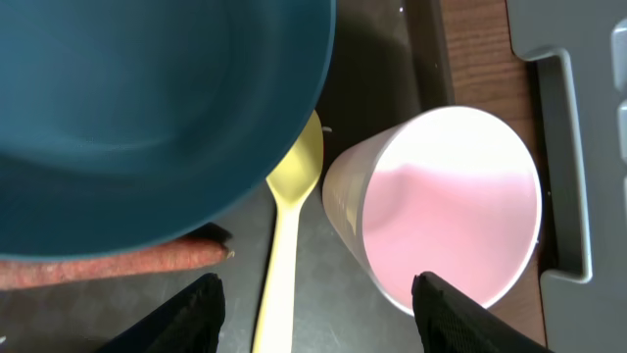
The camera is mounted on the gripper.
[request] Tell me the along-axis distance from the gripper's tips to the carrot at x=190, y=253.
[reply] Approx. 55 millimetres
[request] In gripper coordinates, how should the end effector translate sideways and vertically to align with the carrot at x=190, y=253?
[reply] Left 62 millimetres / down 32 millimetres
